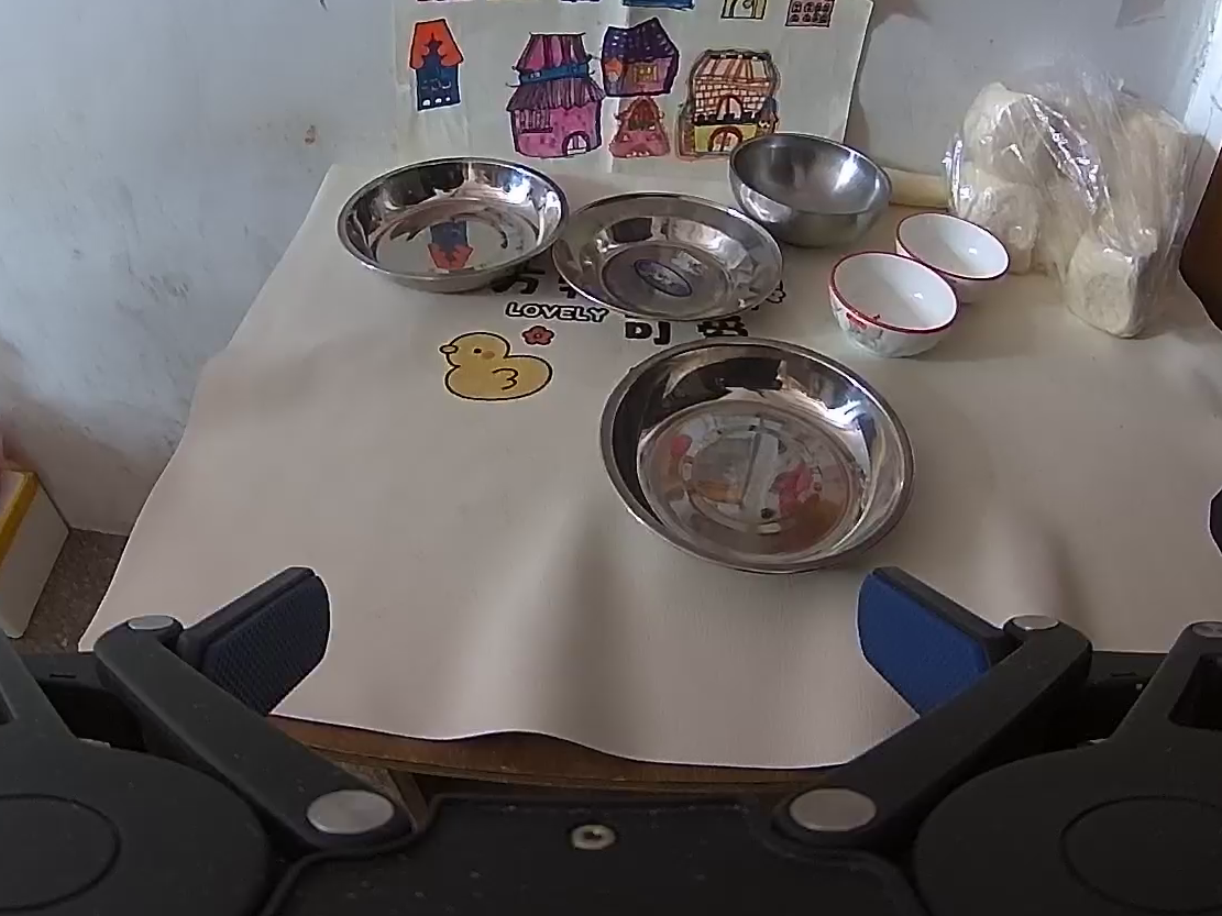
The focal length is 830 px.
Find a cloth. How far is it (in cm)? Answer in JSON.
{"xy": [495, 584], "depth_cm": 38.9}
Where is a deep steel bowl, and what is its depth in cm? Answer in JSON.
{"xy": [447, 227], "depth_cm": 61.3}
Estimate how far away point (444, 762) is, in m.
0.322
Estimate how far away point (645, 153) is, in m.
0.677
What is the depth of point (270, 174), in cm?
70.1
